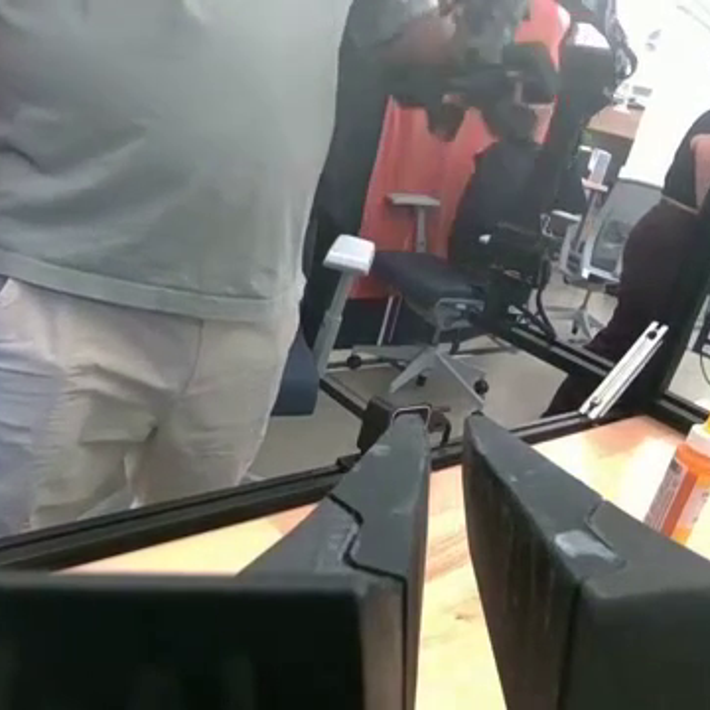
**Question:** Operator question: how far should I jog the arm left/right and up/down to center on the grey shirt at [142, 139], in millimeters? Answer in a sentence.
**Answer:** Shift it 175 mm left and 42 mm up.

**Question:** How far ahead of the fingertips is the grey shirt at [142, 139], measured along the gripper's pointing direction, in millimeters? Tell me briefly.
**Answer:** About 369 mm.

